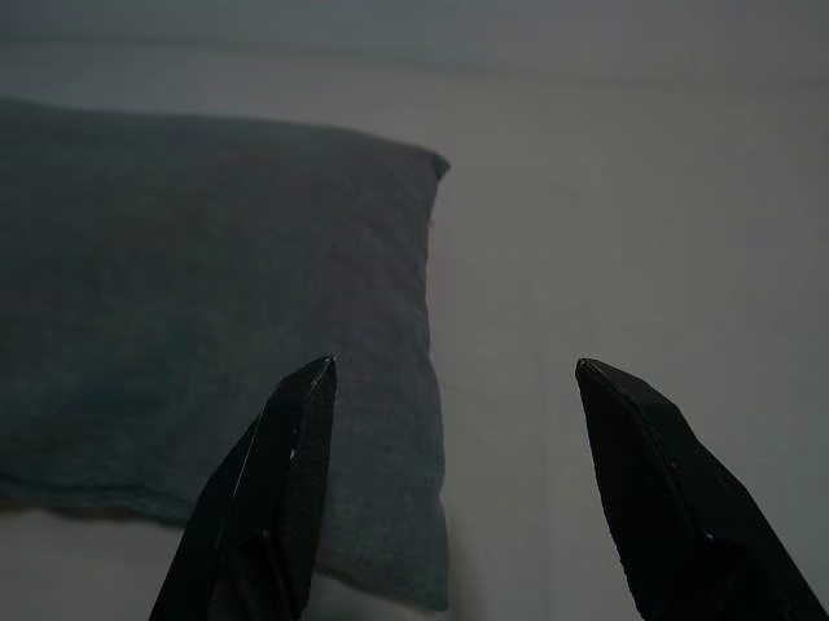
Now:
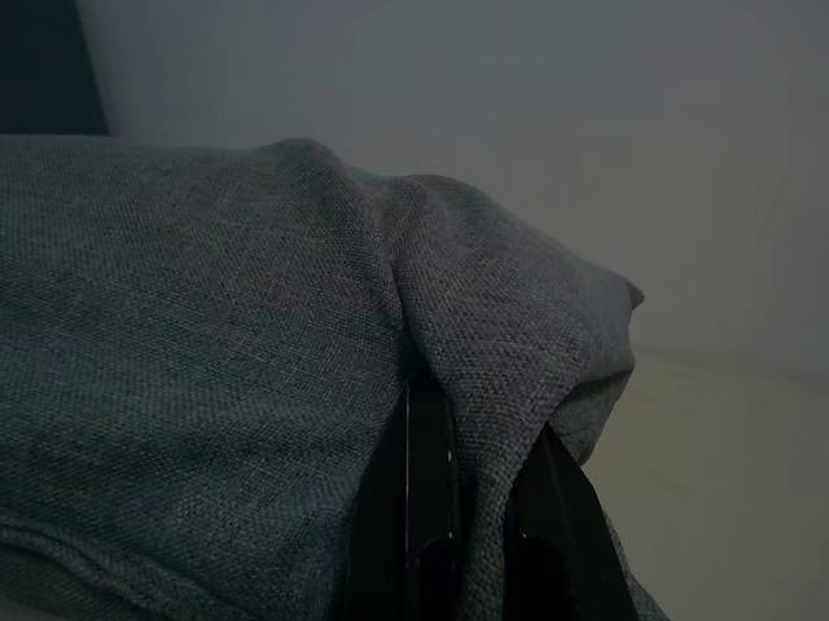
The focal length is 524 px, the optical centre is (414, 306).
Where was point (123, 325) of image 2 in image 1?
out of view
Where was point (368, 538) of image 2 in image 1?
on the gripper
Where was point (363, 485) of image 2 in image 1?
on the gripper
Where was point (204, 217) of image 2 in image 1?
out of view
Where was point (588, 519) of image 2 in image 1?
on the gripper
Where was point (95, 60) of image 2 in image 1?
out of view
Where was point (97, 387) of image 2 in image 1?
out of view
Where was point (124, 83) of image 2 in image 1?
out of view
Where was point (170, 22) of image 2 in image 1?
out of view
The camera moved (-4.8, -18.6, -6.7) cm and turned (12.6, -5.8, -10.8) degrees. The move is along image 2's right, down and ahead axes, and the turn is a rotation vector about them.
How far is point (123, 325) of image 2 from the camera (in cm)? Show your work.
Match in image 1: out of view, so can't triangulate
Depth ≈ 10.8 cm
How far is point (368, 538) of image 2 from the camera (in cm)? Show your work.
Match in image 1: it moves with the camera, so can't triangulate
Depth ≈ 6.6 cm
